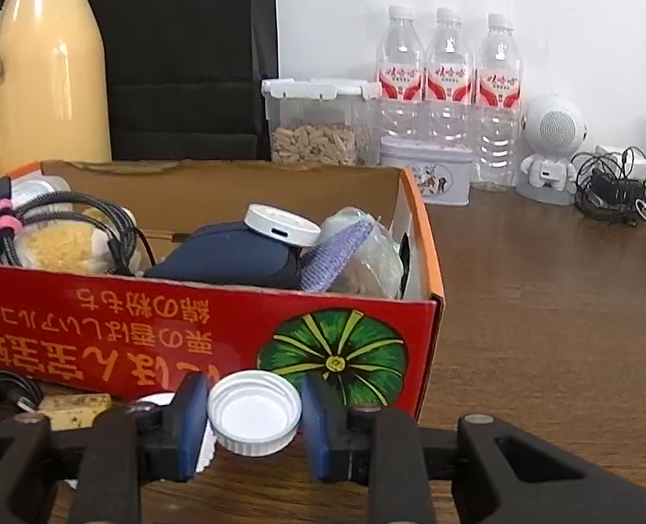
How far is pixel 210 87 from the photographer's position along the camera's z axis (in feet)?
1.91

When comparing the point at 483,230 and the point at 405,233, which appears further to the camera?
the point at 483,230

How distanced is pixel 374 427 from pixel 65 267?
0.780ft

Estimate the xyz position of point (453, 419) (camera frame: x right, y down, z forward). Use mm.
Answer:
(63, 74, 235)

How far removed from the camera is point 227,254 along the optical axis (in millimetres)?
243

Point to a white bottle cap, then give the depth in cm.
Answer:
(253,414), 12.3 cm

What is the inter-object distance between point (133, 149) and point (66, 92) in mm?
148

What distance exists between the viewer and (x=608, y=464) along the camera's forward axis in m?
0.20

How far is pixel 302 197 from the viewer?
1.351 feet

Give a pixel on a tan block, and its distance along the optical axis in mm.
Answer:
(76,406), 197 mm

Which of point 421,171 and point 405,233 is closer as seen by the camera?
point 405,233

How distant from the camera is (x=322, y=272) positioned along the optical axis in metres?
0.24

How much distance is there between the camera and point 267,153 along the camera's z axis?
24.48 inches

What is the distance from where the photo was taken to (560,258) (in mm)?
435

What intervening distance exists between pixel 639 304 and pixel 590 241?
143 millimetres

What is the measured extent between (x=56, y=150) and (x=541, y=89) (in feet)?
2.00

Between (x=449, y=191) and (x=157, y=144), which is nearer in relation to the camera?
(x=449, y=191)

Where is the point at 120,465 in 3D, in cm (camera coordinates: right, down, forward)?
(-3.0, 3.2, 7.1)

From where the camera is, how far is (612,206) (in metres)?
0.58
